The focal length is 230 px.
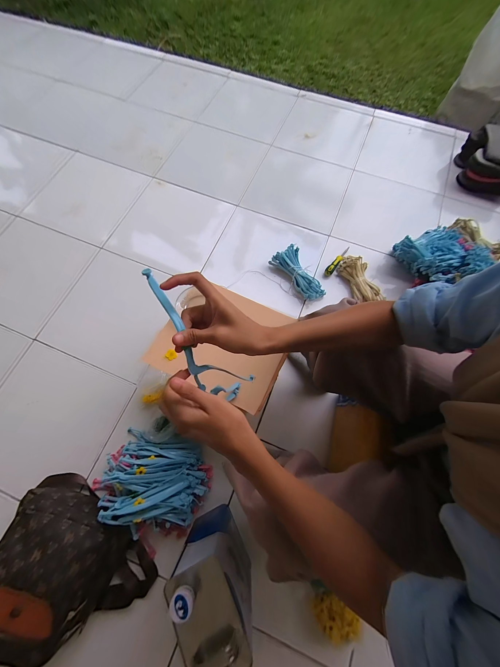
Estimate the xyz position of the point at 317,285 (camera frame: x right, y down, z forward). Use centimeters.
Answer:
(22.7, -16.1, 78.6)

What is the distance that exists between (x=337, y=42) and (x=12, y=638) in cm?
287.0

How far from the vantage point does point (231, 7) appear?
5.393ft

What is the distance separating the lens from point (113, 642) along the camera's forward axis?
68.2 cm

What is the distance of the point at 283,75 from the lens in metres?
1.598

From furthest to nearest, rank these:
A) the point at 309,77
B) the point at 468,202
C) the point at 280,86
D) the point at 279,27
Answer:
the point at 309,77, the point at 279,27, the point at 280,86, the point at 468,202

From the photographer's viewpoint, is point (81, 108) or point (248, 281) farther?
point (81, 108)

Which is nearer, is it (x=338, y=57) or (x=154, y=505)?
(x=154, y=505)

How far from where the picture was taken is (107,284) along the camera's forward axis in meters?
1.058

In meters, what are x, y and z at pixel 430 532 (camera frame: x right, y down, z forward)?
(0.236, 0.260, 0.305)

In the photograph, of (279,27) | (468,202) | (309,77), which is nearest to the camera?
(468,202)

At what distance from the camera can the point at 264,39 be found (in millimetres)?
1543

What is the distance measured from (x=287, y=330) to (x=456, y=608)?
27.2 cm

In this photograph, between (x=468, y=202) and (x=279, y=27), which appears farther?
(x=279, y=27)

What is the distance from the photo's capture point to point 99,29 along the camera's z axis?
1572 mm

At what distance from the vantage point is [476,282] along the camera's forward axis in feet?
0.774

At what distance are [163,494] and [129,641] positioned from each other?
567 millimetres

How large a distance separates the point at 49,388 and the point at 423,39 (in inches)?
122.03

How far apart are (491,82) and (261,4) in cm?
171.0

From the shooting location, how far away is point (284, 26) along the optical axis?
151.3cm

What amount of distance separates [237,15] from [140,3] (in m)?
0.659

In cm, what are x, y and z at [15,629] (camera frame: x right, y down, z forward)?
(-45.0, 56.8, 44.9)

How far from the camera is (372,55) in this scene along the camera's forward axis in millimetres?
1513
